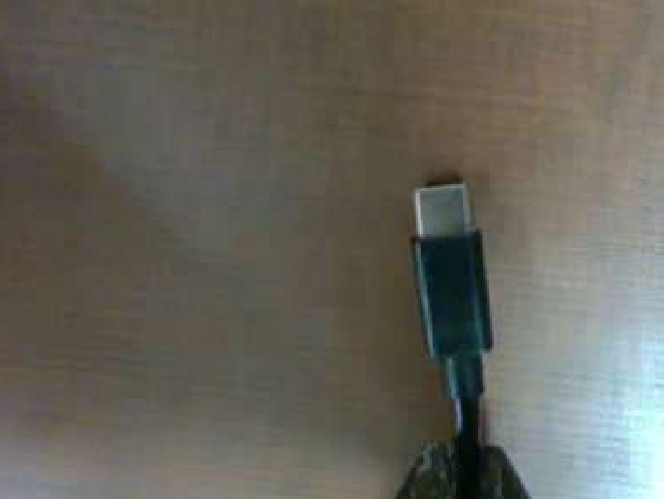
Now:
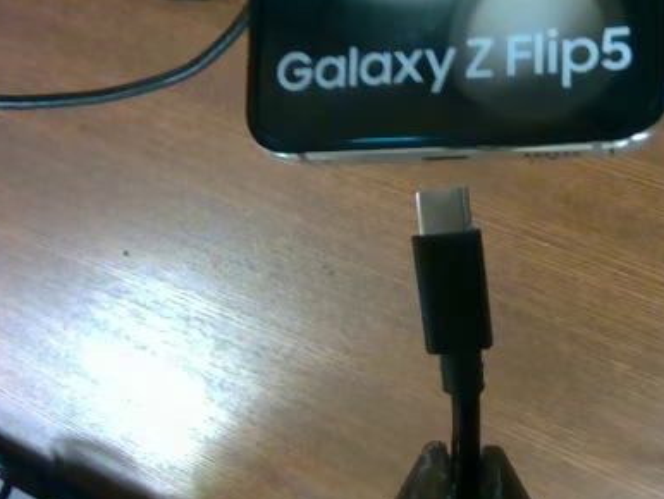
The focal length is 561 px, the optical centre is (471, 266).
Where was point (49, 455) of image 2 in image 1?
out of view
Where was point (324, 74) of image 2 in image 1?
moved
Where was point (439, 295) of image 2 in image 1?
moved
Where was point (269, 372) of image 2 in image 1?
out of view
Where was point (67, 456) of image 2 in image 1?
out of view
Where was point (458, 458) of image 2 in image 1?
on the gripper
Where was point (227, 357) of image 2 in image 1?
out of view
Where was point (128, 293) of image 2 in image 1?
out of view
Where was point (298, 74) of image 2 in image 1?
moved
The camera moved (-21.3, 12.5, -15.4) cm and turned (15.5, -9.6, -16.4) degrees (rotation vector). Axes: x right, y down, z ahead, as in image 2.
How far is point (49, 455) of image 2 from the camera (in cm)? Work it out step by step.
Same point in image 1: out of view, so can't triangulate
Depth ≈ 38.0 cm
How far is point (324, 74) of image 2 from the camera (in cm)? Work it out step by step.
Same point in image 1: it moved, so can't triangulate
Depth ≈ 9.3 cm
